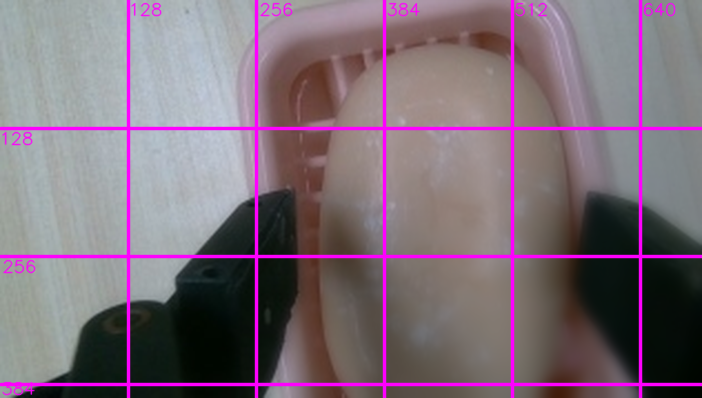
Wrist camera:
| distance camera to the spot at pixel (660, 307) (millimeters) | 67 |
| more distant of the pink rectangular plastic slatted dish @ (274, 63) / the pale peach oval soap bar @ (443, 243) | pink rectangular plastic slatted dish |
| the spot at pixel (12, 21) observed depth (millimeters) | 168 |
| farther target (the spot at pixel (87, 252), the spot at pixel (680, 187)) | spot at pixel (87, 252) |
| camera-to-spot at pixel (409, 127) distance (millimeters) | 81 |
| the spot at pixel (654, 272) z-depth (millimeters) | 69 |
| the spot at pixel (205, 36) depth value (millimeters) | 159 |
